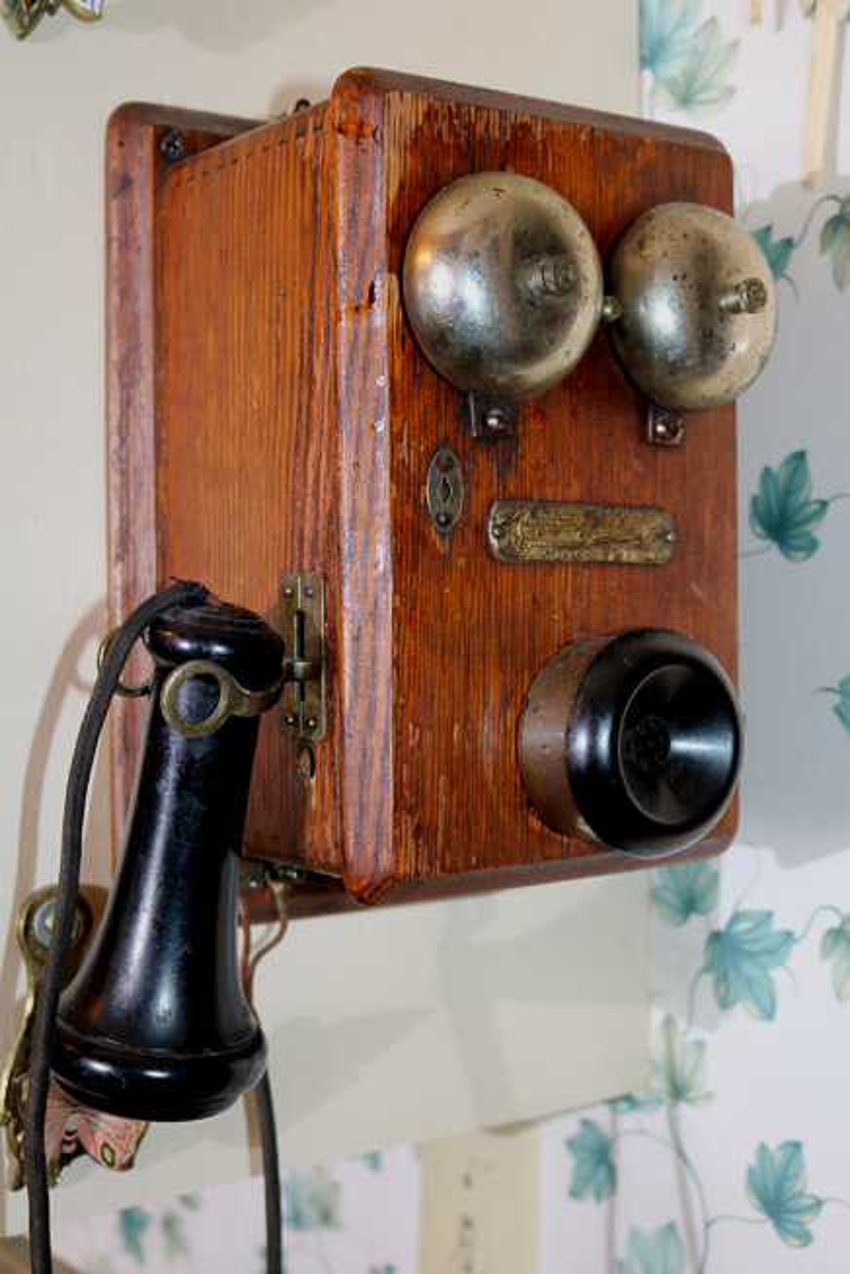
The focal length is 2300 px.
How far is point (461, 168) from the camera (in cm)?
69.7
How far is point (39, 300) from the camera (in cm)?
78.4
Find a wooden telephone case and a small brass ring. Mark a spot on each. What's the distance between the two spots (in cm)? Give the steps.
Wooden telephone case: pixel (353, 445), depth ≈ 68.7 cm
Small brass ring: pixel (221, 708), depth ≈ 68.3 cm
Offset in the image plane ≈ 8.8 cm
Depth offset = 68.7 − 68.3 = 0.4 cm
Total distance = √(offset in the image plane² + depth offset²) = √(8.8² + 0.4²) = 8.8 cm
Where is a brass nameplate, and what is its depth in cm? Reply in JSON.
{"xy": [579, 532], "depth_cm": 72.9}
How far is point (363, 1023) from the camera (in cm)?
88.1
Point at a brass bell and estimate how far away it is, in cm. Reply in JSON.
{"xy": [502, 285], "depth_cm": 67.3}
